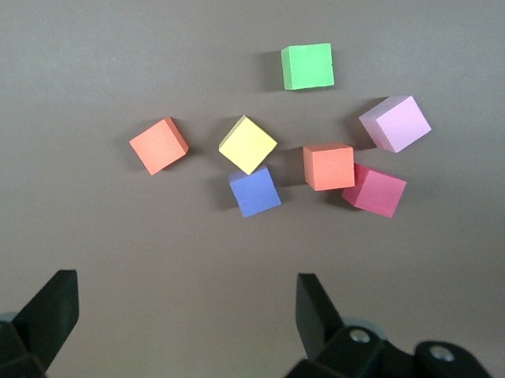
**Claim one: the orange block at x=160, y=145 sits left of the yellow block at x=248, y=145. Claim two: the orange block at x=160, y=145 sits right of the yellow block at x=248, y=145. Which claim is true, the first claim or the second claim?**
The first claim

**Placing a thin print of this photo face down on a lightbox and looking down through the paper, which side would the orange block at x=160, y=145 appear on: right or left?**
Right

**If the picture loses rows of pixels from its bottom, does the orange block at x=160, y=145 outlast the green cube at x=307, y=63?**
No

